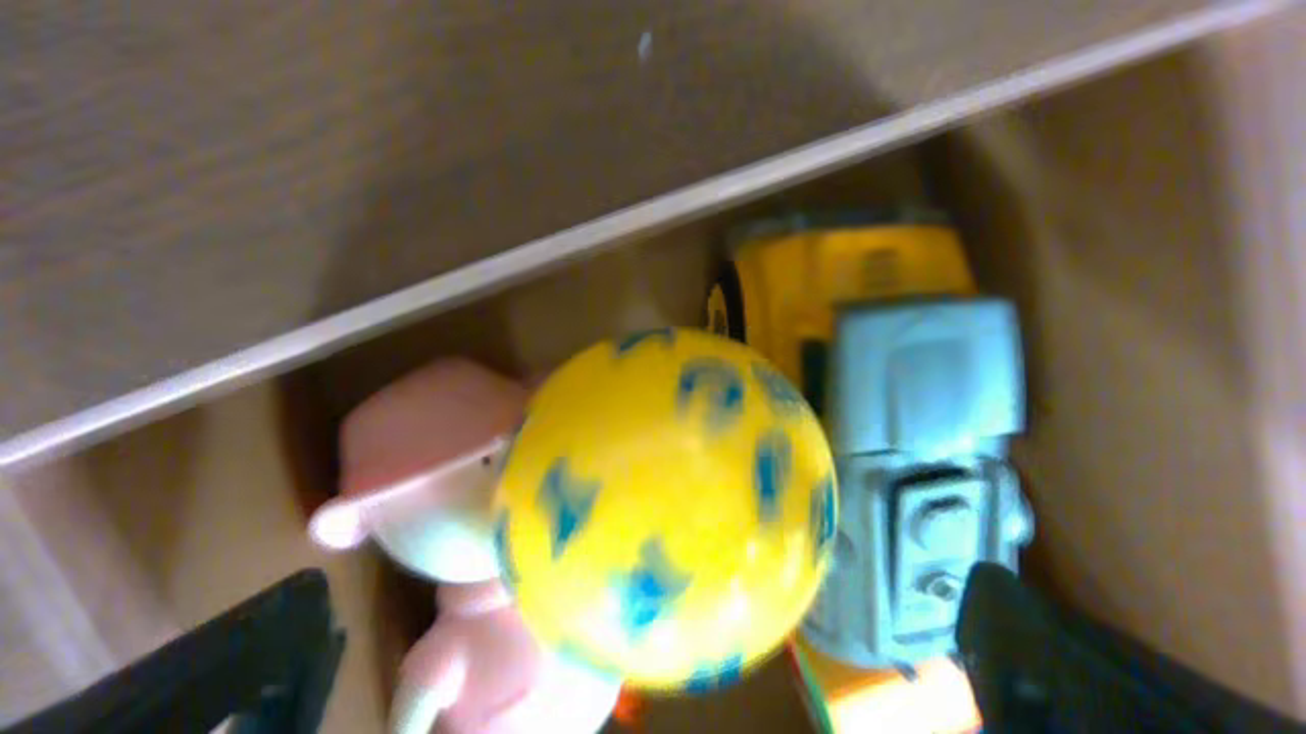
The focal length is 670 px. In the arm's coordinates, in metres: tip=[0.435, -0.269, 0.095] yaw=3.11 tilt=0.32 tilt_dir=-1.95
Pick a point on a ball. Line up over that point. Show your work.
Ball: pixel (664, 498)
Spot straight below the gripper: (649, 596)
Error right in the picture ≈ 0.002 m
Error up in the picture ≈ 0.014 m
Picture right, in the arm's axes = (cos(yaw), sin(yaw)) = (cos(3.11), sin(3.11)) = (-1.000, 0.032)
Picture up, in the arm's axes = (-sin(yaw), cos(yaw)) = (-0.032, -1.000)
Move = error right * picture right + error up * picture up = 0.002 * (-1.000, 0.032) + 0.014 * (-0.032, -1.000) = (-0.002, -0.014) m
Target = tip + move = (0.435, -0.269) + (-0.002, -0.014) = (0.433, -0.283) m
Length of the move = sqrt((-0.002)^2 + (-0.014)^2) = 0.014 m
Lined up before the move (within 0.02 m)? 0.014 < 0.02, so yes
